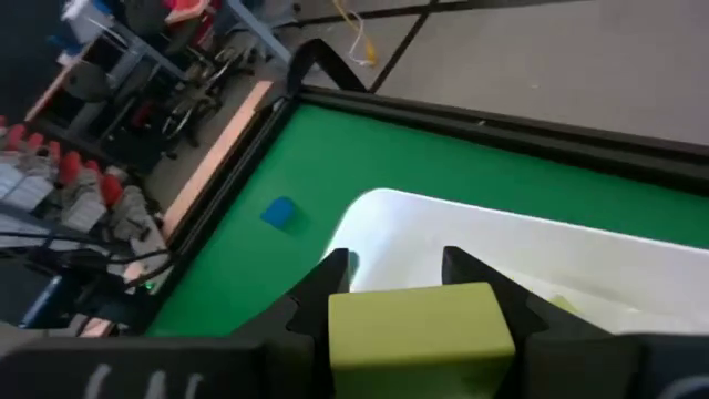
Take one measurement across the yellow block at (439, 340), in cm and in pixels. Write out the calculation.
Real span ≈ 3.3 cm
Endpoints: (329, 340), (512, 340)
Span in pixels = 512 - 329 = 183 px
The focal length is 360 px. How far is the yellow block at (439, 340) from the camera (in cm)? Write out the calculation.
Depth = focal length · real span / span in pixels = 360 · 3.3 / 183 = 6.5 cm
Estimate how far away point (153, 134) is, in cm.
319.6
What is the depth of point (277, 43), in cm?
230.2
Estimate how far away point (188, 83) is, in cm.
332.9
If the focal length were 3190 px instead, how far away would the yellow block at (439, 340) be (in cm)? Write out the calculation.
Depth = focal length · real span / span in pixels = 3190 · 3.3 / 183 = 57.5 cm
